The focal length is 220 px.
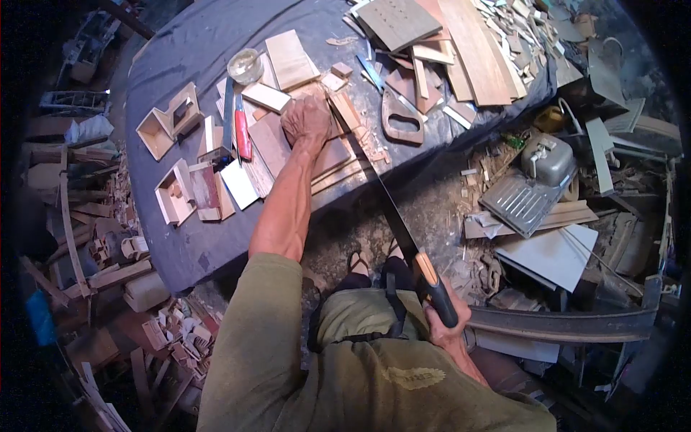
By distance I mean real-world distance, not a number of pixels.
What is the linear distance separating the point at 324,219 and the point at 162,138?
929mm

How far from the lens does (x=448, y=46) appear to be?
428mm

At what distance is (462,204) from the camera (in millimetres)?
1303

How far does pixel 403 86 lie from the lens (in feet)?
1.567

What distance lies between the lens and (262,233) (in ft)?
0.816

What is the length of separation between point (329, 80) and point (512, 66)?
23.98 inches

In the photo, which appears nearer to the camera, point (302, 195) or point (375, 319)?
point (302, 195)

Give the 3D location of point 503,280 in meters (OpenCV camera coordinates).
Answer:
(1.079, 0.472, 1.269)

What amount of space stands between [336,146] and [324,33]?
40.1 cm

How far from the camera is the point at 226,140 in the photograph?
0.440 metres

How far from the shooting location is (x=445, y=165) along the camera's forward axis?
50.30 inches

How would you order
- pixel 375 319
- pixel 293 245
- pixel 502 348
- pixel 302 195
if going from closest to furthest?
pixel 293 245, pixel 302 195, pixel 375 319, pixel 502 348

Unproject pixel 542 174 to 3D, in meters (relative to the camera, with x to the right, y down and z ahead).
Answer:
(1.180, -0.246, 0.982)

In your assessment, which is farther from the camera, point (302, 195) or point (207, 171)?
point (207, 171)

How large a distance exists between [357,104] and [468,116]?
0.300 meters

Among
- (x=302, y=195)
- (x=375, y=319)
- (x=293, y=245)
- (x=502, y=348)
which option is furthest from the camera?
(x=502, y=348)

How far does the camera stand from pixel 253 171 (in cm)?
45.4

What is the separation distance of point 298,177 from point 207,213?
1.022 feet

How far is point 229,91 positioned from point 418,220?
1.158m

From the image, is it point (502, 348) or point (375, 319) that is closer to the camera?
point (375, 319)

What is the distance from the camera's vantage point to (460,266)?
1.303 m

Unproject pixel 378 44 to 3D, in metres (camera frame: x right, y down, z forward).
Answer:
(0.071, -0.482, 0.489)

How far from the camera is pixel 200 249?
49.2 centimetres
